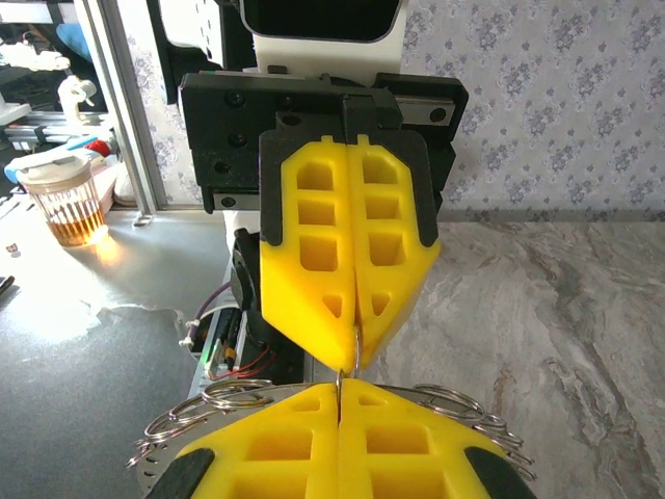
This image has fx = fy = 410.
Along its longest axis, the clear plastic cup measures 14 centimetres.
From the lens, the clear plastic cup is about 56 centimetres away.
